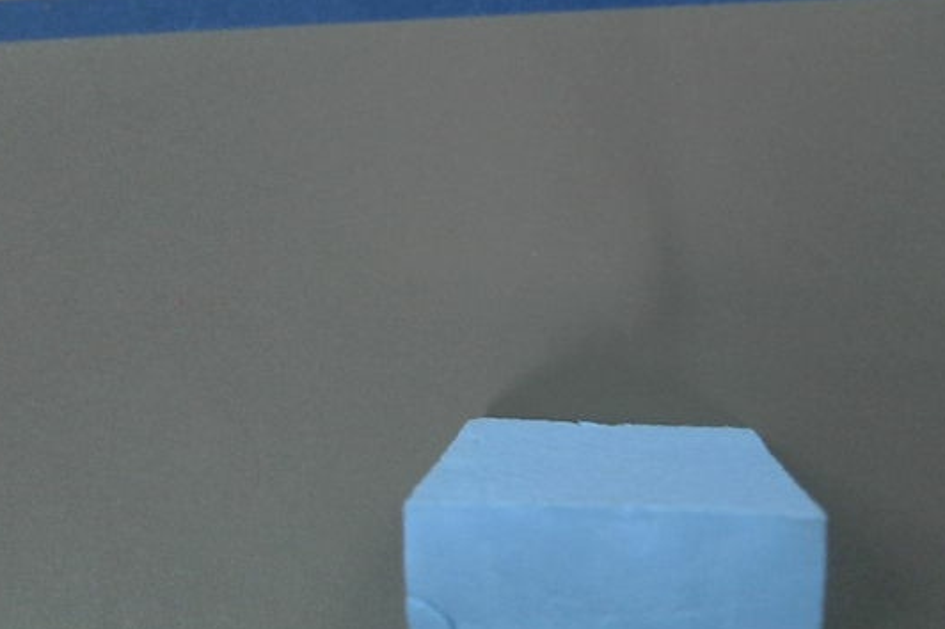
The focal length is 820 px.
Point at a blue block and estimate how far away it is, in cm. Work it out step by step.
Location: (572, 544)
Opposite edges: (405, 543), (825, 543)
Size in pixels = 825 - 405 = 420 px
True size ≈ 5.8 cm
Distance = focal length × true size / size in pixels = 820 × 5.8 / 420 = 11.3 cm
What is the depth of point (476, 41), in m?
0.184
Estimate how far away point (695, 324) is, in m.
0.179
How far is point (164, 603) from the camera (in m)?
0.191
